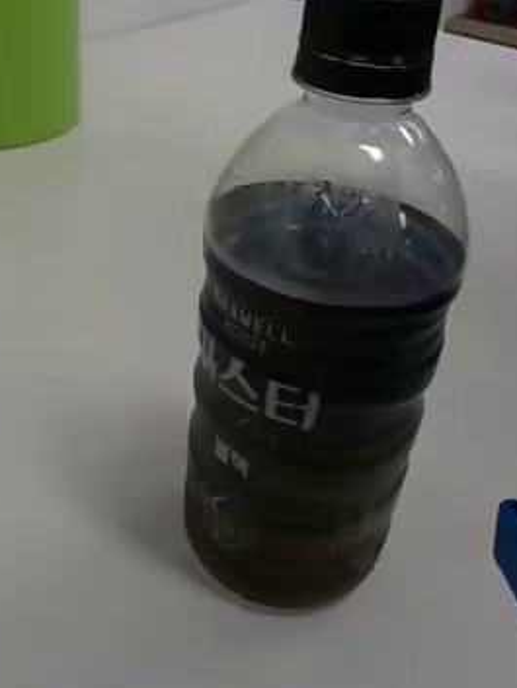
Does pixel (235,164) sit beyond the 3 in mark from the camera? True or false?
True.
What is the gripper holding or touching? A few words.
Nothing visible; no gripper in view
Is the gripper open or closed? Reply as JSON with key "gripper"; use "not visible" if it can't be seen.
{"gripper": "not visible"}
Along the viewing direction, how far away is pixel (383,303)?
About 7.1 in.
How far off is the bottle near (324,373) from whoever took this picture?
About 7.4 in.
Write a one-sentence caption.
A Maxwell House bottle of dark liquid with a black cap stands on a white surface.
